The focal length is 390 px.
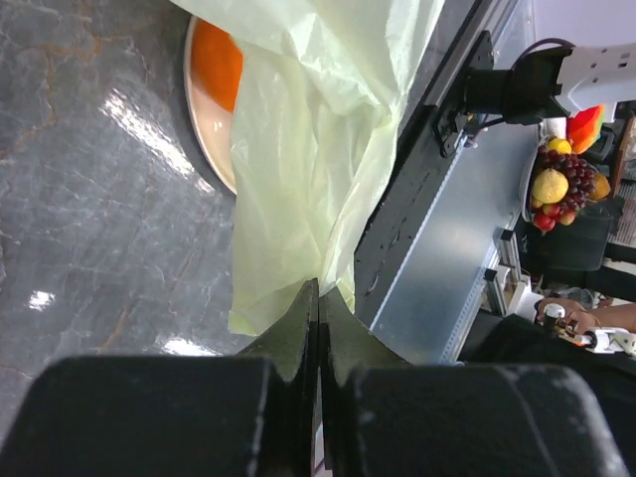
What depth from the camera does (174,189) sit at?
27.9 cm

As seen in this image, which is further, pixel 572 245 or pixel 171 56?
pixel 572 245

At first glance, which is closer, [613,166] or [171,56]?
[171,56]

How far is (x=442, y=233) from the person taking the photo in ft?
2.196

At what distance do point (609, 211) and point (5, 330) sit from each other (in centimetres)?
426.4

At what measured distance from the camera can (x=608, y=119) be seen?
130.6 cm

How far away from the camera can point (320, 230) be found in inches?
5.51

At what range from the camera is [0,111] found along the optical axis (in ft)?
0.647

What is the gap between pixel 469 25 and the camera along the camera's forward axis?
1.878 ft

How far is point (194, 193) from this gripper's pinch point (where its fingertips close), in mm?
181

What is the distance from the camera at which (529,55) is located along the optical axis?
50.6 cm

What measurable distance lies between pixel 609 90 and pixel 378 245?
12.46 inches

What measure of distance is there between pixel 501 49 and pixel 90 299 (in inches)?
28.34

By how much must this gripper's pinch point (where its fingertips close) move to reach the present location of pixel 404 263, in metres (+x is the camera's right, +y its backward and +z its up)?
(0.124, -0.436, -0.017)

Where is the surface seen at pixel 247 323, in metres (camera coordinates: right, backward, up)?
(-0.031, -0.158, -0.034)

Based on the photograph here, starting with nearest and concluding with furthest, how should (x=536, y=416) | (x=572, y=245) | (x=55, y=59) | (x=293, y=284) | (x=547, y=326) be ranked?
(x=536, y=416) < (x=293, y=284) < (x=55, y=59) < (x=547, y=326) < (x=572, y=245)

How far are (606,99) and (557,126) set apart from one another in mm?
583

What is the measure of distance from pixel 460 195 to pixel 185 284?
0.530m

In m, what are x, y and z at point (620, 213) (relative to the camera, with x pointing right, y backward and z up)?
(2.981, -3.866, 0.268)

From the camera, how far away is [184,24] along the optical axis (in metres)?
0.256

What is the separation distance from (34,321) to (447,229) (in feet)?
1.964

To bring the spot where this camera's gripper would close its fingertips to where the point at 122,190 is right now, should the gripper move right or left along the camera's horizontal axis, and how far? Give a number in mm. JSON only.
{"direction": "left", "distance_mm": 129}

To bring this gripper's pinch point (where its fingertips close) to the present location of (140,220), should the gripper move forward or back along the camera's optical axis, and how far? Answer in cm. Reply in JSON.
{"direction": "forward", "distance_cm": 11.7}

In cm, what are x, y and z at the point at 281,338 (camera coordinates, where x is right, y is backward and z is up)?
(-1.0, -9.1, -2.3)

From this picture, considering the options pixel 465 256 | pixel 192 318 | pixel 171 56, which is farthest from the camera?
pixel 465 256

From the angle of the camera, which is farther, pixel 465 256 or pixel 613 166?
pixel 613 166

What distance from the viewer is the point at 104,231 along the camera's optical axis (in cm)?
25.0
